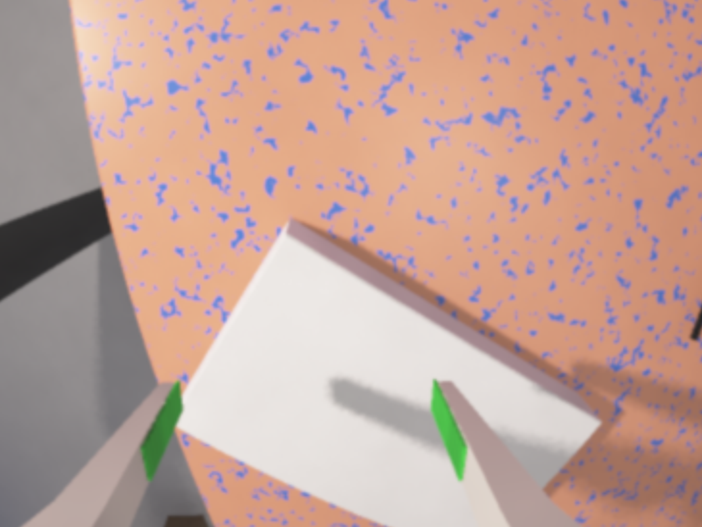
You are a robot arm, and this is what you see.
The z-distance from the camera to the box near (362,393) is 179 millimetres.
The distance between the camera and point (539,276) comes out to 198 millimetres.
The distance from the camera to point (501,179) is 186 millimetres.
The camera depth at point (654,404) is 222 millimetres.
In camera coordinates, point (25,289) has a depth of 1005 millimetres.
